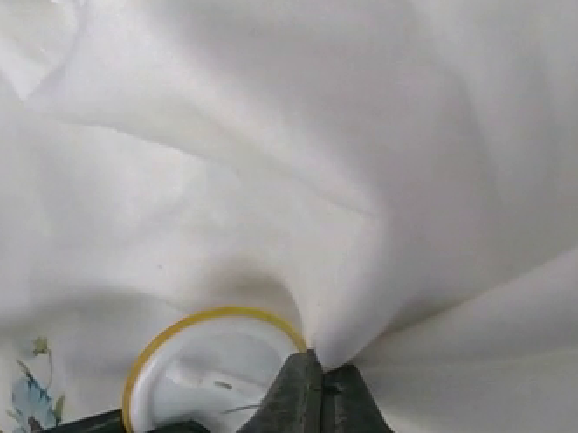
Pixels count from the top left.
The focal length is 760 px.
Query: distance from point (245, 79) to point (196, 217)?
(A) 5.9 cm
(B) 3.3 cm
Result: A
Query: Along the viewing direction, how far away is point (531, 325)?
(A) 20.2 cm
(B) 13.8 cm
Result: B
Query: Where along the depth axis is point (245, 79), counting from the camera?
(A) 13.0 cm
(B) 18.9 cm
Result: A
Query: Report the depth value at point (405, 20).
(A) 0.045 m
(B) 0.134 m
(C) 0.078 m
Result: B
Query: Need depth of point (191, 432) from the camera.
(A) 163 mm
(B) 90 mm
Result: A
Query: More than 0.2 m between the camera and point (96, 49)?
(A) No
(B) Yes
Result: A
